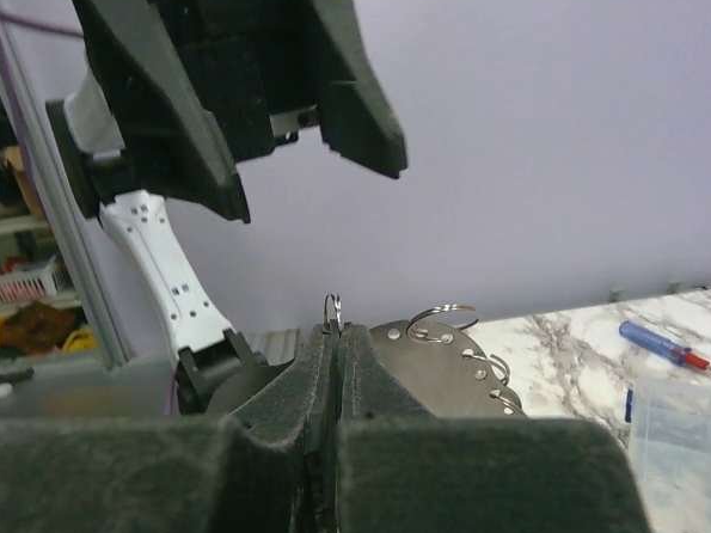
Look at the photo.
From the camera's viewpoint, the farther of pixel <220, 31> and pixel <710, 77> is pixel <710, 77>.
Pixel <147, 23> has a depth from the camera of 15.0 cm.
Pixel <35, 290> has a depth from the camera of 223.4 cm.
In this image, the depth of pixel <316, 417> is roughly 7.6 cm.
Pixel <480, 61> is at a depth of 65.3 cm.
